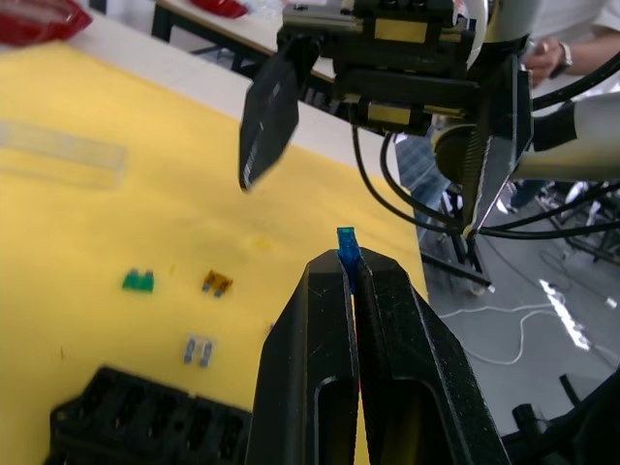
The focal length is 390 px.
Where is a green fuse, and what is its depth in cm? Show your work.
Location: (137, 281)
Endpoints: (125, 278), (153, 281)
Span in the image = sqrt((153 - 125)^2 + (281 - 278)^2) = 28 px
Actual span: about 1.7 cm
Depth = focal length * actual span / span in the image = 390 * 1.7 / 28 = 23.7 cm
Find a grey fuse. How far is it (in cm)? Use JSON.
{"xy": [198, 349], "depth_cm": 22.9}
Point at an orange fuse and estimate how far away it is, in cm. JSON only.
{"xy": [216, 283], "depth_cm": 27.2}
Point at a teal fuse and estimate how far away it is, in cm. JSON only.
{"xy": [348, 244], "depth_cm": 9.4}
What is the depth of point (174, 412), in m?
0.17
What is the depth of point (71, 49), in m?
0.53
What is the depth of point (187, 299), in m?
0.26
